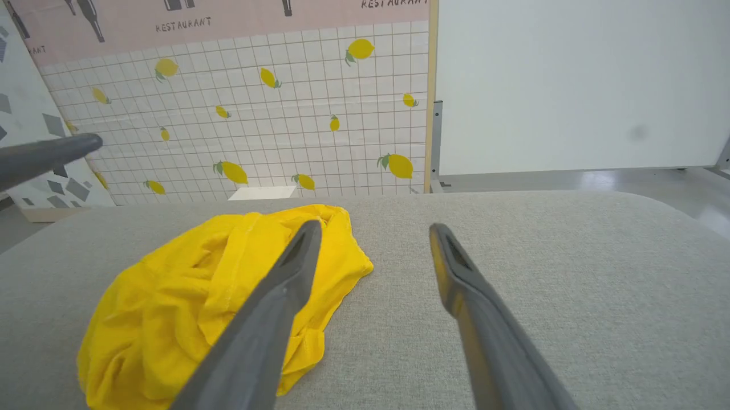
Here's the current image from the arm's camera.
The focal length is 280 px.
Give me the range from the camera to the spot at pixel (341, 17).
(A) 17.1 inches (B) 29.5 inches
(B)
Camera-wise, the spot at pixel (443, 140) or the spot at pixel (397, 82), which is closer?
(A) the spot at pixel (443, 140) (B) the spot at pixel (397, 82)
(B)
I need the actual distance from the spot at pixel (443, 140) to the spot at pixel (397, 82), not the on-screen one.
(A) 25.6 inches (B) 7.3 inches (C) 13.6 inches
(C)
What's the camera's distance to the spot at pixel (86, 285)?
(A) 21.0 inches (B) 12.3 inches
(B)
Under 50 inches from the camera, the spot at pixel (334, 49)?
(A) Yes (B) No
(A)
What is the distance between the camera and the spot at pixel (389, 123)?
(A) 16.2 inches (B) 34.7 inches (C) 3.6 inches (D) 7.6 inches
(B)
